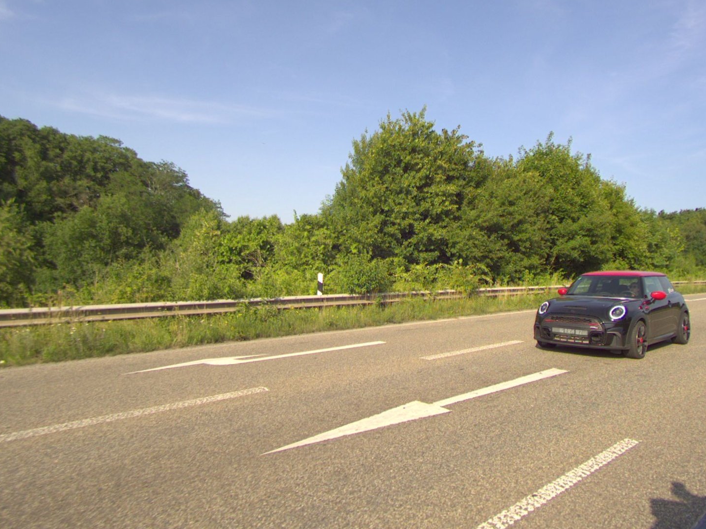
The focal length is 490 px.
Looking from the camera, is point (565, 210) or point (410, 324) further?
point (565, 210)

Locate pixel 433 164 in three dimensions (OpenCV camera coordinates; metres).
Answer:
(3.48, -4.19, 21.20)

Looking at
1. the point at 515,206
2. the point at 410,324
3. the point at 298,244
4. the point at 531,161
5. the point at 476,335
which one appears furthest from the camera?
the point at 531,161

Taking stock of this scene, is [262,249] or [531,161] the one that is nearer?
[262,249]

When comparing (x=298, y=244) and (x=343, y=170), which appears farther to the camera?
(x=343, y=170)

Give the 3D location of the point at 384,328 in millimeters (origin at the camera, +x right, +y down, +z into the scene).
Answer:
(754, 1464, 11603)

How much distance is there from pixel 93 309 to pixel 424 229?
45.1 ft

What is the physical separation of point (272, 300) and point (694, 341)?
8.87m

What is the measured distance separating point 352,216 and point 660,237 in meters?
26.1

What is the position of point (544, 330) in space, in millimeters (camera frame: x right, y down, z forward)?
(3538, 1179, 9069)

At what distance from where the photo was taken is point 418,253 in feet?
67.5

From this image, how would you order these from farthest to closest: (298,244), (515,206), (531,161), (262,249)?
1. (531,161)
2. (515,206)
3. (262,249)
4. (298,244)

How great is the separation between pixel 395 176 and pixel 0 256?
3394 cm

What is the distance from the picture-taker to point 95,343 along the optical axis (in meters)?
8.13

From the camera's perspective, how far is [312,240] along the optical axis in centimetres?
1748

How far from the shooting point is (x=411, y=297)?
571 inches

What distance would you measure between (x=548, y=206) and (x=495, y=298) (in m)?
9.77

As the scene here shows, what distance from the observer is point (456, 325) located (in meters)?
12.3

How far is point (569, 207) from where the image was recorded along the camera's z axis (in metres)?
25.5

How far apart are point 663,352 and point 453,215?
503 inches

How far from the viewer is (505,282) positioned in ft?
68.3

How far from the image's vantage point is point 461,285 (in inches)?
645

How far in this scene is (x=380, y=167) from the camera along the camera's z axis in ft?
69.0
